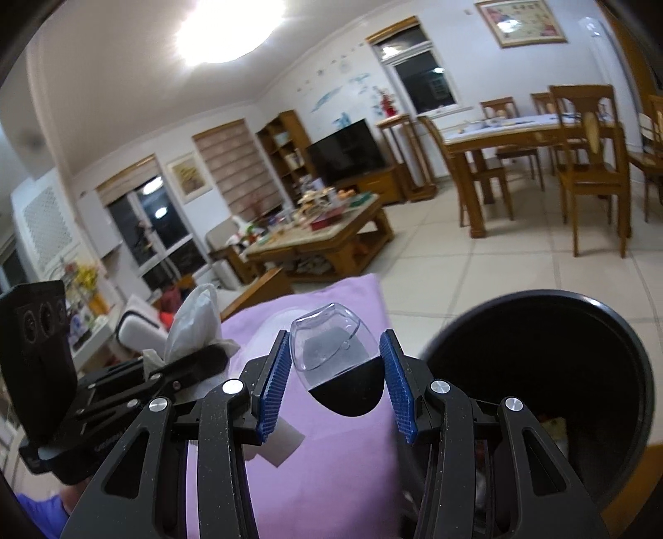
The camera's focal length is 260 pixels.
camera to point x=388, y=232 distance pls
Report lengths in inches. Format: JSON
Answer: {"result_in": 91.3}
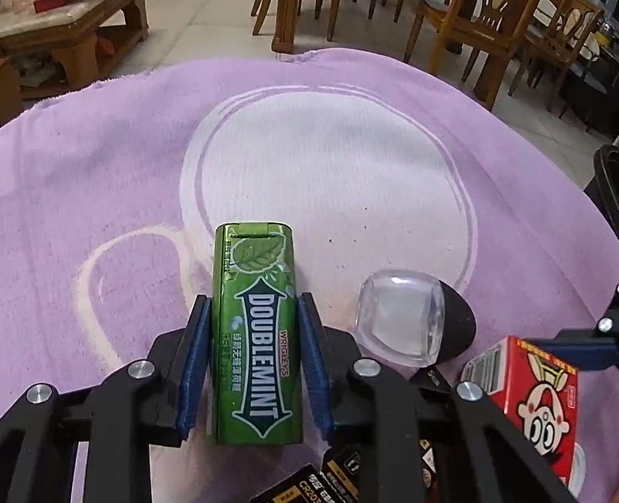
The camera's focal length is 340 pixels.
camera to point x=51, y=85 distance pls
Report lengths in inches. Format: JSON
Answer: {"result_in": 44.2}
